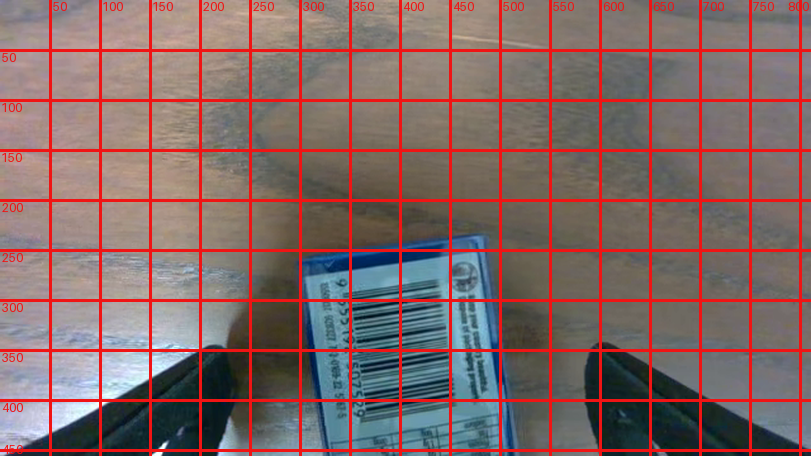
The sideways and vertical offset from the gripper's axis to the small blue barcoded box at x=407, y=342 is 0.1 cm right and 1.7 cm up.
